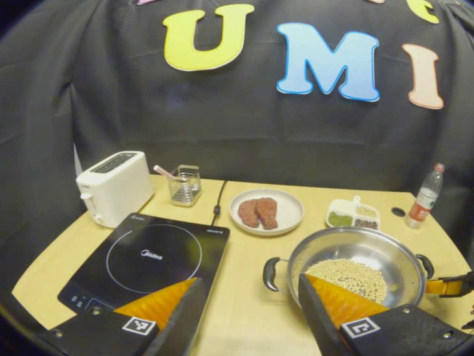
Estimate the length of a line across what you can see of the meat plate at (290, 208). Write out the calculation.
Real size ≈ 20.9 cm
Edge pixels: (229, 212), (303, 212)
Size in the image = 303 − 229 = 74 px
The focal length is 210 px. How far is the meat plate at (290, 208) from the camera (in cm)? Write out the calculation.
Depth = focal length × real size ÷ size in the image = 210 × 20.9 ÷ 74 = 59.3 cm
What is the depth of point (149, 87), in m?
0.642
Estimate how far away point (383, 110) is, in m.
0.613
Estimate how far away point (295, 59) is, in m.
0.576
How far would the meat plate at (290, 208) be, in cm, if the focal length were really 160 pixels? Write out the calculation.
Depth = focal length × real size ÷ size in the image = 160 × 20.9 ÷ 74 = 45.2 cm
